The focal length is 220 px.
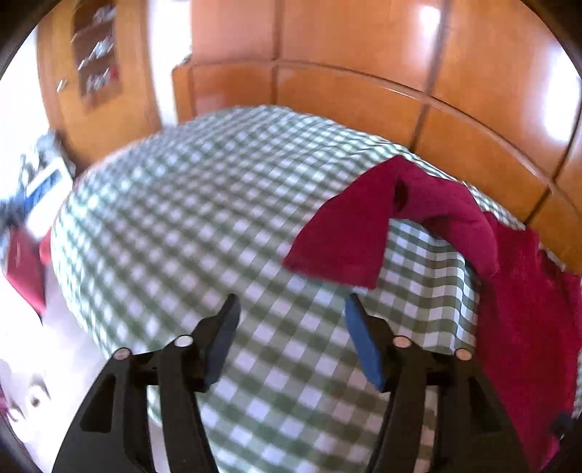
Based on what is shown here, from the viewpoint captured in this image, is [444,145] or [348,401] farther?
[444,145]

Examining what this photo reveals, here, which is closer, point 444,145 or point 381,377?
point 381,377

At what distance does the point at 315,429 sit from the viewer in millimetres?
119

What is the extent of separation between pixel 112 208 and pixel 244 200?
7.64 inches

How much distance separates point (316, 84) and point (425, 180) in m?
0.41

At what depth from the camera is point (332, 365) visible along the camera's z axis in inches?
6.09

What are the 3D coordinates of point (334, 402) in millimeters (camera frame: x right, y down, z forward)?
(34, 120, 134)

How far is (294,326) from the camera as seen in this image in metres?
0.18

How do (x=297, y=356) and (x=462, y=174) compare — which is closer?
(x=297, y=356)

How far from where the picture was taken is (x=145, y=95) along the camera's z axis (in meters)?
1.22

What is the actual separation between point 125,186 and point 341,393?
1.233ft

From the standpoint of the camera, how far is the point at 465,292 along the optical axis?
0.19 m

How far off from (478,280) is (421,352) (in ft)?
0.76

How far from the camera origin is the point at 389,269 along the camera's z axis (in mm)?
224

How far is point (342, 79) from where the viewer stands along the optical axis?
1.358ft

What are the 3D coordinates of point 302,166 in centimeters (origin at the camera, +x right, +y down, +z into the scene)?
(2.0, -11.9, 33.7)

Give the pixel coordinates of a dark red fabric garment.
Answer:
(516,309)

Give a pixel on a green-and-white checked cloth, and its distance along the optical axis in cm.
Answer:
[204,226], 23.9 cm

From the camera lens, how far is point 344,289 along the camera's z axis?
0.20 m
